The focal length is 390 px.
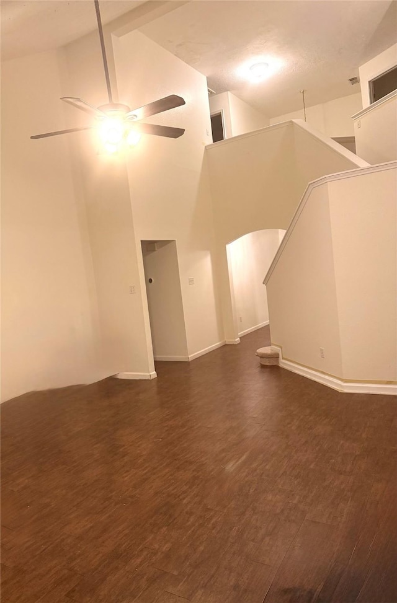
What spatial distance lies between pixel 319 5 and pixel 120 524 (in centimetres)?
748

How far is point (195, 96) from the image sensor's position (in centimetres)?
755

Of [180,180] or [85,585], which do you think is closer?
[85,585]

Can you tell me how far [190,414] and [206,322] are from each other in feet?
10.3

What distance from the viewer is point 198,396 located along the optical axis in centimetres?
501

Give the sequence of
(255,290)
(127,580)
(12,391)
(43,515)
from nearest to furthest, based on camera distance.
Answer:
(127,580)
(43,515)
(12,391)
(255,290)

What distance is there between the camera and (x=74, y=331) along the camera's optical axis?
5.92 meters

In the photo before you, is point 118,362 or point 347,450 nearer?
point 347,450

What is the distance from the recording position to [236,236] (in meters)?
7.57

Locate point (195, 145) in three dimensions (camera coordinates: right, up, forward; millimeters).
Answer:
(-52, 2935, 7410)

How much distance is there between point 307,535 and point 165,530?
0.86 metres

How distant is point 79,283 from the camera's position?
6.08m

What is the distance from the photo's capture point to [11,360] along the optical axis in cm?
500

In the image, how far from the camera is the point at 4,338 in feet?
16.2

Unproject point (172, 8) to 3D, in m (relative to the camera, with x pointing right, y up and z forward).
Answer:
(-0.33, 3.75, 5.05)

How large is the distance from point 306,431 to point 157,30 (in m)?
6.35

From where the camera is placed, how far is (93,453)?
3.69 m

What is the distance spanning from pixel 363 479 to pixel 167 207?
5.03m

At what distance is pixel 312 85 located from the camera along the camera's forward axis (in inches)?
364

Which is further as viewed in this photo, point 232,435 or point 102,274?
point 102,274

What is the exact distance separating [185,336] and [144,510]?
13.9 feet

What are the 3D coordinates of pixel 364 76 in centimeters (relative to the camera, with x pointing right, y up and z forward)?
(356, 484, 848)

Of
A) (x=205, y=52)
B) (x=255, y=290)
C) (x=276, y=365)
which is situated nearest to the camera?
(x=276, y=365)
